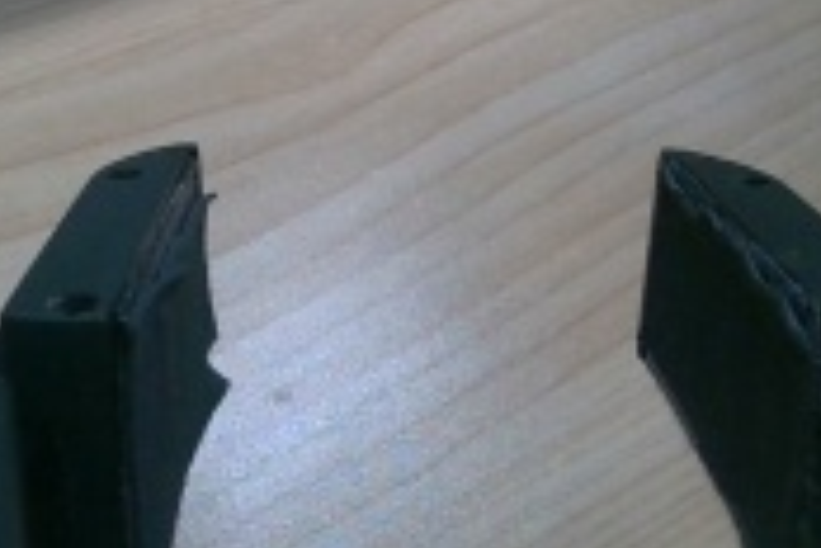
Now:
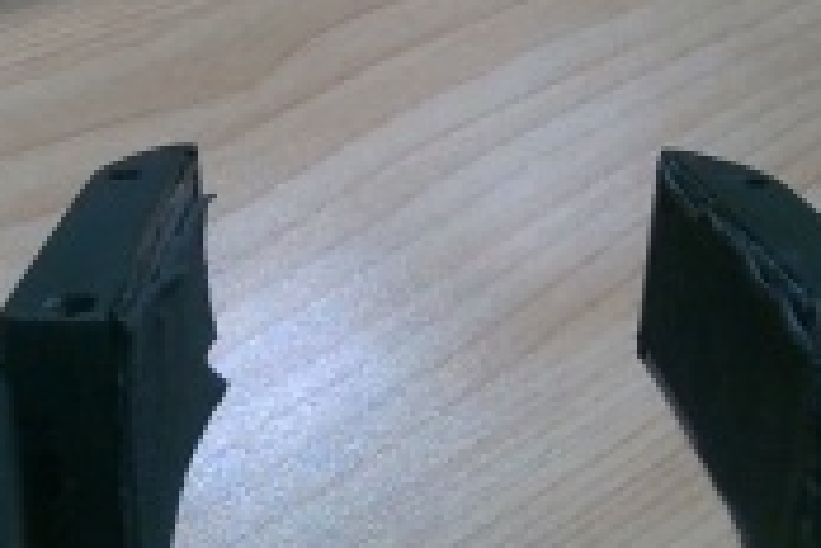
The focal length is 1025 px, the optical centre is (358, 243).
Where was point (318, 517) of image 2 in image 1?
[413, 500]
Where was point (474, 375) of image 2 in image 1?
[567, 363]
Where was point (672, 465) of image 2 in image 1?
hidden
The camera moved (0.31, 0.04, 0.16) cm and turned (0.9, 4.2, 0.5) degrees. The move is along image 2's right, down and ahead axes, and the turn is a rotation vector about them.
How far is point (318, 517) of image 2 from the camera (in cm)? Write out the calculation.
In image 1: (413, 500)
Lens distortion: small
Without the rotation = (413, 500) rotated by (-0.9, -4.2, -0.5) degrees = (340, 517)
Shift in x = 340 − 318 = 22 px
Pixels from centre = 340 − 358 = -18 px
Depth = (focal length × move right − pixels from centre × move ahead) ÷ shift = (1025 × 0.31 − (-18) × 0.16) ÷ 22 = (317.75 − (-2.88)) ÷ 22 = 320.63 ÷ 22 = 14.6 cm
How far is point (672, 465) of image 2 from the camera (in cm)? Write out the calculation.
In image 1: hidden, so can't triangulate
Depth by eye ≈ 16.0 cm
